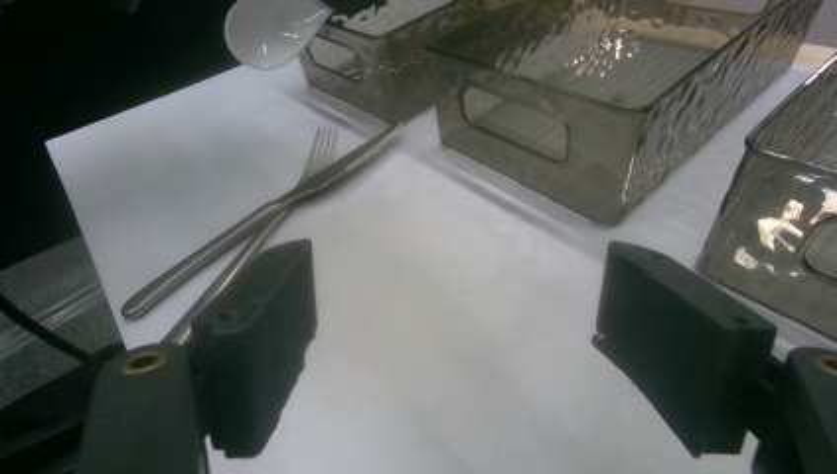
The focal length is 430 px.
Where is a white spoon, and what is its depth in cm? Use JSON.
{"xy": [271, 26], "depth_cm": 26.5}
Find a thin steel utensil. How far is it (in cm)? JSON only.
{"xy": [158, 289], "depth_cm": 26.2}
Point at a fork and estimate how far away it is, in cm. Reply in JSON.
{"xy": [324, 147], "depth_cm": 35.6}
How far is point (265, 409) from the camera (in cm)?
7.1
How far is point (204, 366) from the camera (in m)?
0.07
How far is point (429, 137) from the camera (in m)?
0.34
